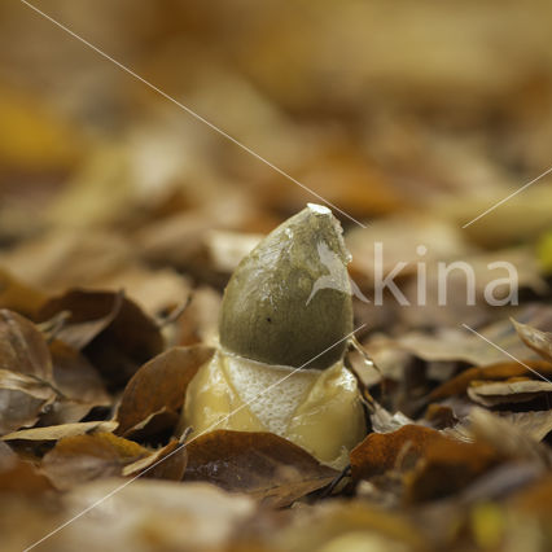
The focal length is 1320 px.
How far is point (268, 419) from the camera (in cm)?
34.9
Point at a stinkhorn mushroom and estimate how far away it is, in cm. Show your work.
Pixel: (285, 344)
Opposite edges: (272, 432), (309, 204)
Span in the image = sqrt((309 - 272)^2 + (432 - 204)^2) = 231 px
True span ≈ 6.1 cm
Depth = focal length * true span / span in the image = 1320 * 6.1 / 231 = 34.9 cm
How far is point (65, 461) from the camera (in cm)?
31.8
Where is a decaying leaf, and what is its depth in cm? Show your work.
Pixel: (255, 465)
Opposite edges: (187, 452), (332, 480)
Span in the image = sqrt((332 - 187)^2 + (480 - 452)^2) = 148 px
True span ≈ 3.7 cm
Depth = focal length * true span / span in the image = 1320 * 3.7 / 148 = 33.0 cm
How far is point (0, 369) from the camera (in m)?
0.356
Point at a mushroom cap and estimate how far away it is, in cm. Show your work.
Pixel: (292, 296)
Opposite edges: (263, 362), (327, 207)
Span in the image = sqrt((327 - 263)^2 + (362 - 207)^2) = 168 px
True span ≈ 4.3 cm
Depth = focal length * true span / span in the image = 1320 * 4.3 / 168 = 33.8 cm
